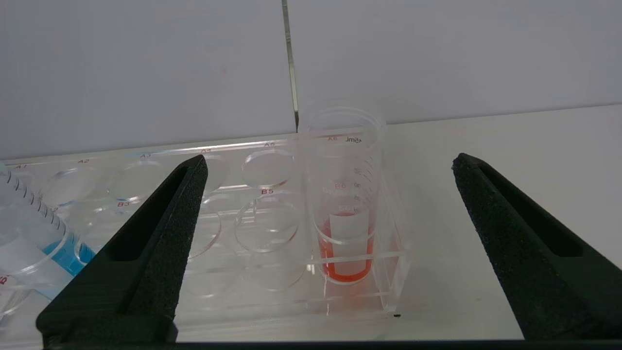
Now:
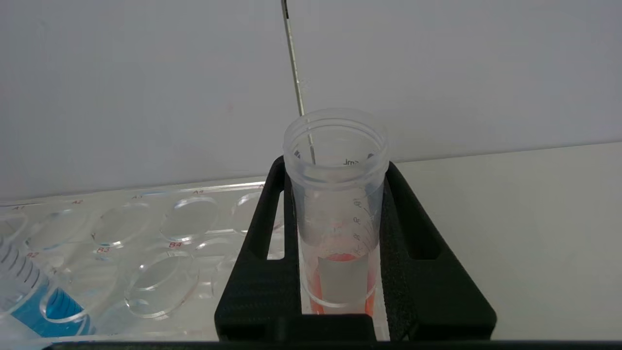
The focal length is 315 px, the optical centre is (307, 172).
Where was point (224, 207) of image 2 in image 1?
[233, 164]
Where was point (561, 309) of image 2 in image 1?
hidden
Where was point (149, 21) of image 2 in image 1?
out of view
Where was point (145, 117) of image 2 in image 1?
[151, 74]
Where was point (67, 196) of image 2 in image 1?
[67, 155]
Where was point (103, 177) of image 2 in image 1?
[105, 136]
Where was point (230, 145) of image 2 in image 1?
[237, 103]
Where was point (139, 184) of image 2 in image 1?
[143, 143]
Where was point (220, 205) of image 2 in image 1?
[229, 163]
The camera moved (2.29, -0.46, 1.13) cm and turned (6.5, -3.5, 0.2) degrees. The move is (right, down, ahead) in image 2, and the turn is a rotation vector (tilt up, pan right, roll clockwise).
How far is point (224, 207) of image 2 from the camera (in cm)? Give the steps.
Match in image 1: (233, 164)
Lens distortion: small
With the camera's turn undone = (233, 164) rotated by (-6.5, 3.5, -0.2) degrees = (253, 200)
Parallax in x = 253 - 224 = 29 px
Pixels from centre = 253 - 307 = -54 px
Depth = (focal length * move right - pixels from centre * move ahead) / parallax = (315 * 2.29 - (-54) * 1.13) / 29 = (721.35 - (-61.02)) / 29 = 782.37 / 29 = 27.0 cm
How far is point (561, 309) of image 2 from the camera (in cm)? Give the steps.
Match in image 1: hidden, so can't triangulate
Depth ≈ 17.9 cm
